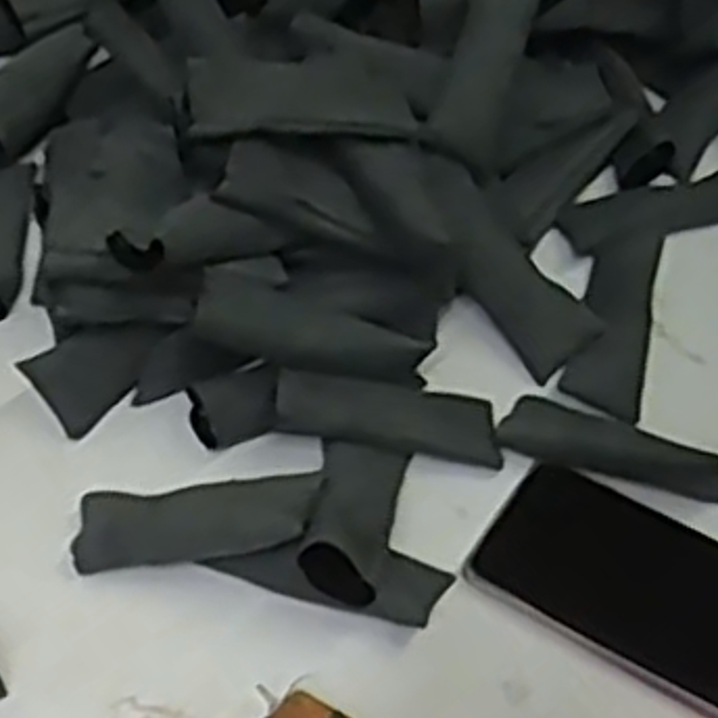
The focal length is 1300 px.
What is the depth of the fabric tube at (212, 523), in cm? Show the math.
Edges: (77, 534), (311, 514)
Real span ~ 9.6 cm
Apparent span = sqrt((311 - 77)**2 + (534 - 514)**2) = 235 px
Distance from the camera = focal length * real span / apparent span = 1300 * 9.6 / 235 = 53.1 cm
